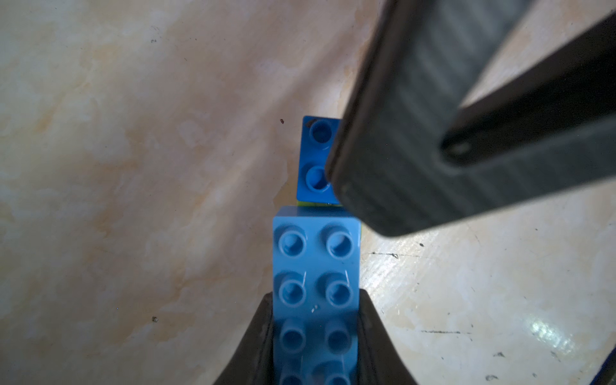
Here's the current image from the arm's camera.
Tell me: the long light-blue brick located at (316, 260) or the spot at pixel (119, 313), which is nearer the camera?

long light-blue brick located at (316, 260)

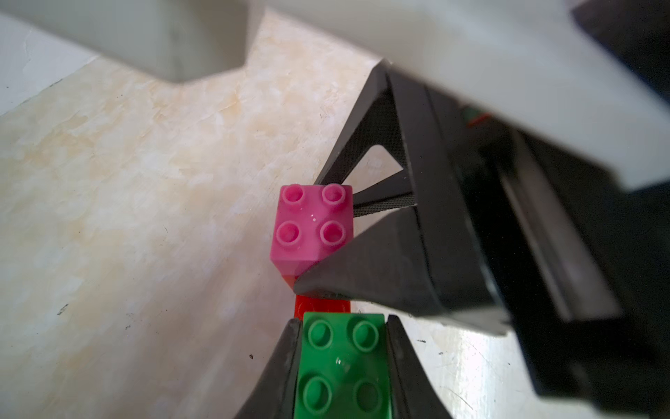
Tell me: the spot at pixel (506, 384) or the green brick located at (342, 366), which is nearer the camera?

green brick located at (342, 366)

